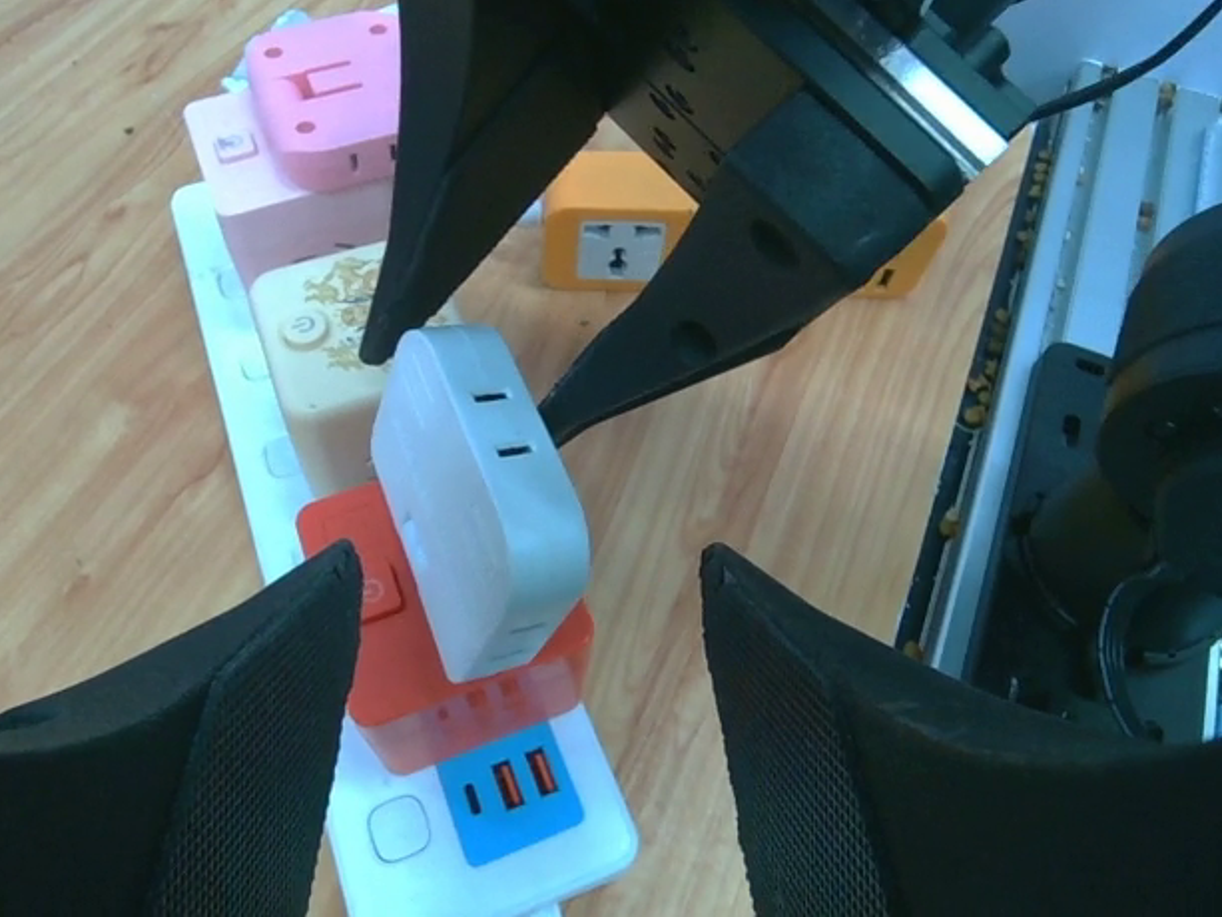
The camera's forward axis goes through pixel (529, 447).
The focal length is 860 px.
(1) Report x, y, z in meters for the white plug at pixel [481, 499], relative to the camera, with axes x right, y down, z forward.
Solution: (-0.009, 0.009, 0.154)
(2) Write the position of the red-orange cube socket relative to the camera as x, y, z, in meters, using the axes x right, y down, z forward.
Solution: (-0.023, 0.062, 0.198)
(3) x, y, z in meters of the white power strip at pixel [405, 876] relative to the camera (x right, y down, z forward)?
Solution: (-0.032, 0.112, 0.225)
